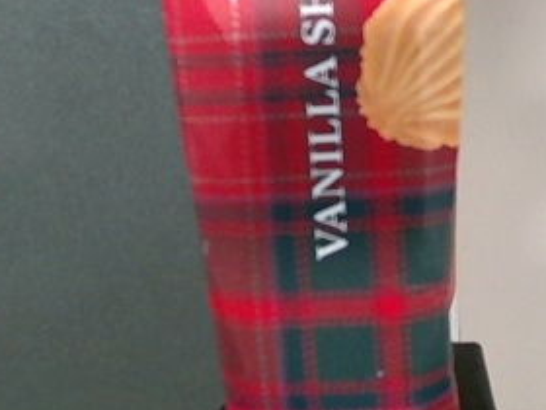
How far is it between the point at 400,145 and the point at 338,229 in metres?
0.015

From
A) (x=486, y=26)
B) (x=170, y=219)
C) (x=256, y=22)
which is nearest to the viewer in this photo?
(x=256, y=22)

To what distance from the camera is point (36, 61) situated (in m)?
0.252

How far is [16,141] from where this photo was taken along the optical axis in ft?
0.849

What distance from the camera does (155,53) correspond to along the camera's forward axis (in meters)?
0.247

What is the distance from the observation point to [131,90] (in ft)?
0.823

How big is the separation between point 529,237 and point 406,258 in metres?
0.155

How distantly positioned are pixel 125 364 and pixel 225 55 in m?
0.189

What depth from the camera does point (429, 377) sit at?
0.110 metres

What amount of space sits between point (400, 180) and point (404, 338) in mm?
23

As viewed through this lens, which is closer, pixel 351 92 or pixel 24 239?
pixel 351 92

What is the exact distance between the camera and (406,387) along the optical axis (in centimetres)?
11.0

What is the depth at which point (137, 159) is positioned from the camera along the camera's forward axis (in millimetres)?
255

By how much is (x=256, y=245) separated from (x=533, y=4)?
16.2 cm

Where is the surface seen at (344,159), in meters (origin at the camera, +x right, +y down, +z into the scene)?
(0.010, -0.006, 0.103)

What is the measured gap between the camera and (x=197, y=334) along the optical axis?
0.874 ft

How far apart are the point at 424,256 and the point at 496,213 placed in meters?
0.149

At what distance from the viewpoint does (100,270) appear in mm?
265

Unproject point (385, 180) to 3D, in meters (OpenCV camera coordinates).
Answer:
(0.015, -0.003, 0.103)

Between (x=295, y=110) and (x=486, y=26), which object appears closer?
(x=295, y=110)

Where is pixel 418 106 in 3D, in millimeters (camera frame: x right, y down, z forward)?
(20, -13, 100)

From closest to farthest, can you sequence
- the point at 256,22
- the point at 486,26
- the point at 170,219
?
1. the point at 256,22
2. the point at 486,26
3. the point at 170,219
